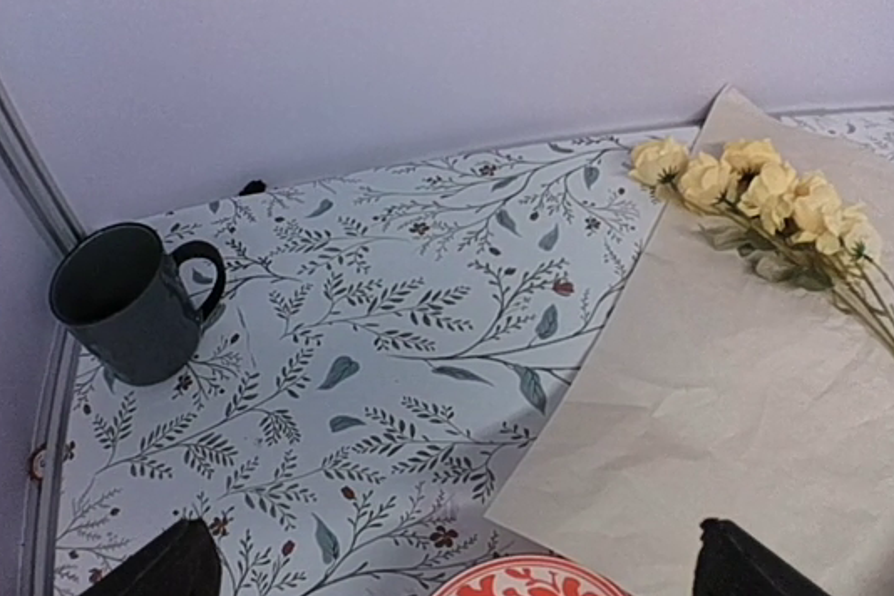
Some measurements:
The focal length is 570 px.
<question>If this photo were mirrored left to right, would the dark mug end up on the right half?
A: yes
B: no</question>
<answer>A</answer>
<question>Suppose the picture is rotated 360 degrees. Which side of the gripper would the dark mug then be on, left or right?
A: left
B: right</question>
<answer>A</answer>
